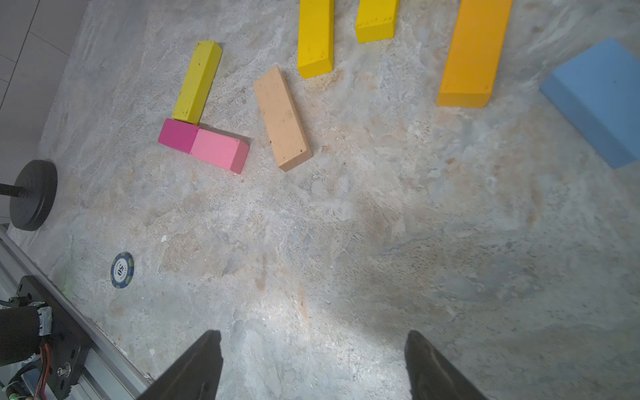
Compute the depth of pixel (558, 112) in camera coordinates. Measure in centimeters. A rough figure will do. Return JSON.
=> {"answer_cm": 14}
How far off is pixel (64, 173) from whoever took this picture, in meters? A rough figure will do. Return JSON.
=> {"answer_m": 0.38}
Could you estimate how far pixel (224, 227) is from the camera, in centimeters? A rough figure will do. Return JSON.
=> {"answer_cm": 22}
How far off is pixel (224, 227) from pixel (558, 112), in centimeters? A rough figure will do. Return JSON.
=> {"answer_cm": 26}
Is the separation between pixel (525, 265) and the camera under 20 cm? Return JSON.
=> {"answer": true}
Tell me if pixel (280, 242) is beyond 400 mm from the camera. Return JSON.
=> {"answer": false}
